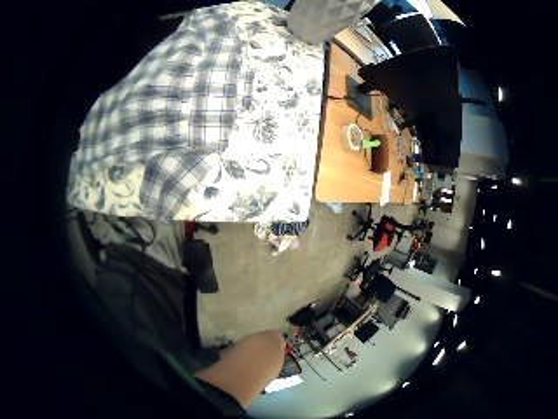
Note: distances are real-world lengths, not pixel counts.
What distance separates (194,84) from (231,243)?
3.841 ft

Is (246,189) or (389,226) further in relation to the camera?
(389,226)

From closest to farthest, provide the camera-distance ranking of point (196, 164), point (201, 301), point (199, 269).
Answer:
point (196, 164), point (199, 269), point (201, 301)

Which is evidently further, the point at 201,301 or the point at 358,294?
the point at 358,294

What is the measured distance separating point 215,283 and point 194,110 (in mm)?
570

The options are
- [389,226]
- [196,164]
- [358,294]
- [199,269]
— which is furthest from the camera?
[358,294]

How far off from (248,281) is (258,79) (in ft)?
5.273

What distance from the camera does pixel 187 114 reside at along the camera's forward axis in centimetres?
22.2

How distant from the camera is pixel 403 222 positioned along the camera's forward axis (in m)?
3.266

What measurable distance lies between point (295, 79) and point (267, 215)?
0.390m

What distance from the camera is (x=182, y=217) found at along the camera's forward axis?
0.849 ft

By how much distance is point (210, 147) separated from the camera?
26.0 centimetres

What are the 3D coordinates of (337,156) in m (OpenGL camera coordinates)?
(0.216, 0.134, -0.491)

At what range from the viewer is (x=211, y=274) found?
0.408 meters

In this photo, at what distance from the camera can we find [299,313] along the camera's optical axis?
5.648 feet

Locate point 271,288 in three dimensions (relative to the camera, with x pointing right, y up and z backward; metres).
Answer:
(-0.128, -1.180, -1.385)

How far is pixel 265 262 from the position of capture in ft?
4.232

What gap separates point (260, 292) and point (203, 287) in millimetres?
1240

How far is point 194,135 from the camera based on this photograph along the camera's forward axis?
9.42 inches

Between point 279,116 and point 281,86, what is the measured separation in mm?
87

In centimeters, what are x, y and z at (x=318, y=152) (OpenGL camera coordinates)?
(13.0, 13.5, -46.0)

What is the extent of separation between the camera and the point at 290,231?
4.051 feet

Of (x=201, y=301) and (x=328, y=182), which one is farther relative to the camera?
(x=201, y=301)
